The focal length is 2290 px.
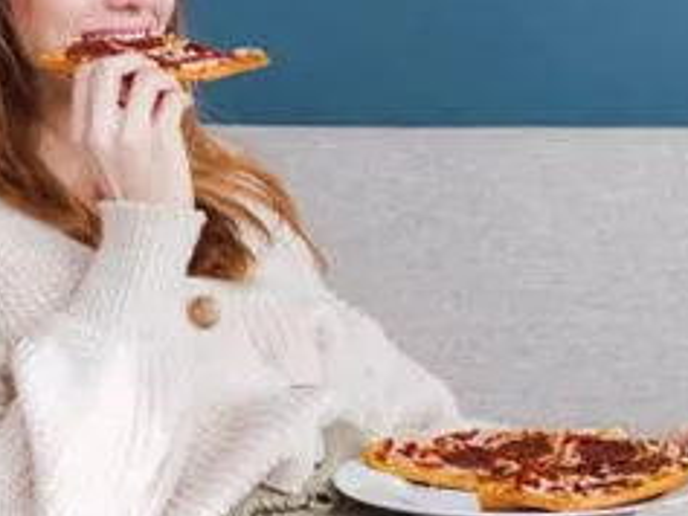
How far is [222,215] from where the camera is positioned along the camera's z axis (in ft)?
6.99

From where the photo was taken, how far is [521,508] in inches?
67.7

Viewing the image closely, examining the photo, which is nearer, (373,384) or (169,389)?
(169,389)

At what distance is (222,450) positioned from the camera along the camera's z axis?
1793mm

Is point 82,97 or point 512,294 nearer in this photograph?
point 82,97

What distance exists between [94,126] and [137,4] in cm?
18

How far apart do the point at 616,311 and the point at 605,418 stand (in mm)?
113

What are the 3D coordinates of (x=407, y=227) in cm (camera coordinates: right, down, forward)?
(7, -3, 243)

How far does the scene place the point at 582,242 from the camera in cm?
238

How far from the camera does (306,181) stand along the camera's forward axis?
8.07ft

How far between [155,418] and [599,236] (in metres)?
0.76

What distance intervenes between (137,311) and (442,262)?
67 cm

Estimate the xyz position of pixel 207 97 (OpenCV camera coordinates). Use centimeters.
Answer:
(-18, -22, 311)

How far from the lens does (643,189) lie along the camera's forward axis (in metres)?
2.38

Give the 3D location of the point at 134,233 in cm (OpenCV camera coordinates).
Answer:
(-17, -2, 182)

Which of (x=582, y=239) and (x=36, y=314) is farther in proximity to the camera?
(x=582, y=239)

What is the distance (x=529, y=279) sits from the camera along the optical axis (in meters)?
2.38

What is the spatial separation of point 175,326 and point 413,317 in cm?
62

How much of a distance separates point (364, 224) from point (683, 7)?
0.76 meters

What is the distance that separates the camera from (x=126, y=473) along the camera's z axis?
5.63 feet

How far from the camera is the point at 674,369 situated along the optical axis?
2312mm
